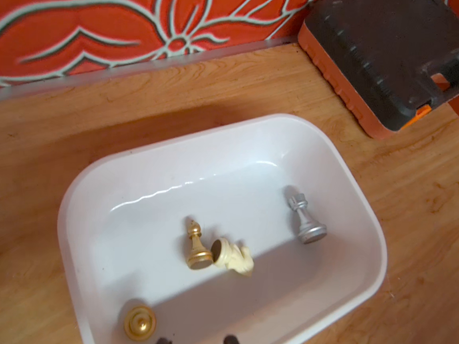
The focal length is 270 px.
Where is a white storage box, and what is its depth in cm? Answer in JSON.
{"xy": [222, 152], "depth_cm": 26.1}
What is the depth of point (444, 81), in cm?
39.6
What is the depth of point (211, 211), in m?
0.27
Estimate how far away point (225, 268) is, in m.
0.25
